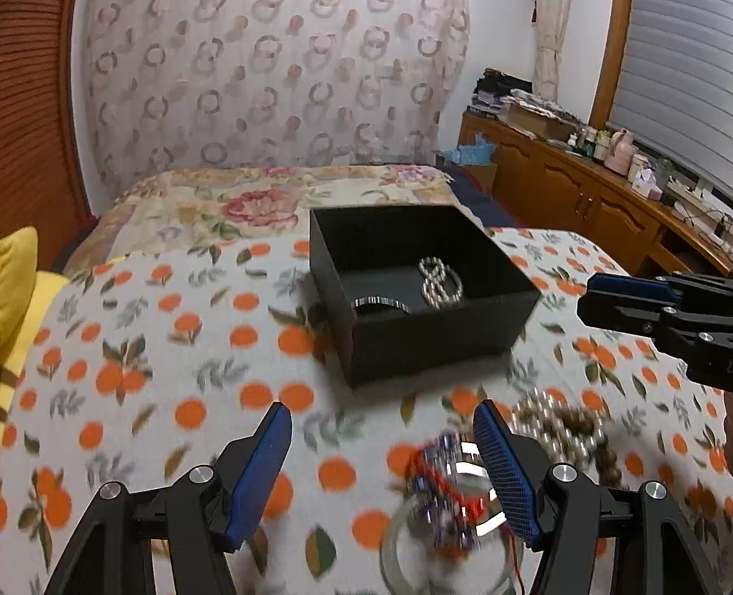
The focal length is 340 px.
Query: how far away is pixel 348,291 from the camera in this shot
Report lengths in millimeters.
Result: 270 millimeters
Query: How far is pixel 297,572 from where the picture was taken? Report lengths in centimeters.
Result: 11.3 centimeters
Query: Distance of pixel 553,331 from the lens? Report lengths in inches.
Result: 10.2 inches
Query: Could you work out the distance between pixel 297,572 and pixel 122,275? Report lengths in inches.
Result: 11.4 inches
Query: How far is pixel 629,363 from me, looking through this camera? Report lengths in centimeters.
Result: 23.6 centimeters
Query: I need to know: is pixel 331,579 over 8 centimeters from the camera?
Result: Yes
